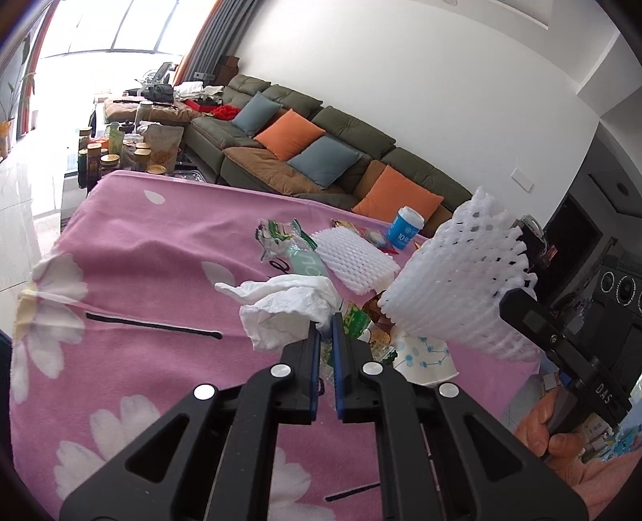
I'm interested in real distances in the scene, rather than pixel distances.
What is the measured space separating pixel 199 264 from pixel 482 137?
1845mm

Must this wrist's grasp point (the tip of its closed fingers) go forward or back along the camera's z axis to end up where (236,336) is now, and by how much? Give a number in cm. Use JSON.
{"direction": "forward", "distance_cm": 5.5}

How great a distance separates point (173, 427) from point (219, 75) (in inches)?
141.52

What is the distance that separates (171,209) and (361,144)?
161.5cm

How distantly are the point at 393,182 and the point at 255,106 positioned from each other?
141.2cm

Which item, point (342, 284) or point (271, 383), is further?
point (342, 284)

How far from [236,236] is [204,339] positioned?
5.66 inches

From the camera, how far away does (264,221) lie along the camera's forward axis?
27.7 cm

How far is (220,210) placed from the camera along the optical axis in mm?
303

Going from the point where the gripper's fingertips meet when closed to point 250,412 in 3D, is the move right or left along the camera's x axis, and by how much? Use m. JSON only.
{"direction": "left", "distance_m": 0.020}

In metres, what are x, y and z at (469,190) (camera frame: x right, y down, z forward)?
(1.008, -0.469, 1.463)

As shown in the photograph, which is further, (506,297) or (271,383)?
(506,297)

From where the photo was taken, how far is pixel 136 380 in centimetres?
11.4

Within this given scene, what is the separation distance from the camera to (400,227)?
472 millimetres

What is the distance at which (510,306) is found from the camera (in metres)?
0.098

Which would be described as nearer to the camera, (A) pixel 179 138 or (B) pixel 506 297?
(B) pixel 506 297

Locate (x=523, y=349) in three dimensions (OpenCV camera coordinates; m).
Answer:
(0.114, 0.053, 0.100)

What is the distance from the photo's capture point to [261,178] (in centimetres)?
132.2

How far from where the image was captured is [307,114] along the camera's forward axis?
73.29 inches

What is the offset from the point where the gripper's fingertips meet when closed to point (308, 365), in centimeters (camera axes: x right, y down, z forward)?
(-0.5, 0.4, -4.8)

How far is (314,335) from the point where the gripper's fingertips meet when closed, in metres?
0.029

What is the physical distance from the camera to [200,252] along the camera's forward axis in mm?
217

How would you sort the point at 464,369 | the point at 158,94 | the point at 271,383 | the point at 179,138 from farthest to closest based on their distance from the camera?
1. the point at 158,94
2. the point at 179,138
3. the point at 464,369
4. the point at 271,383

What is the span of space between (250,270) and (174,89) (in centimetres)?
295.9

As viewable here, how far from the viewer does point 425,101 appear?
4.757 feet

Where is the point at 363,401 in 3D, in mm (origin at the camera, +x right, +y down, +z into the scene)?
(12, 44, 66)

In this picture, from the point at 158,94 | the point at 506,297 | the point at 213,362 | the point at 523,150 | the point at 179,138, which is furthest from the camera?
the point at 158,94
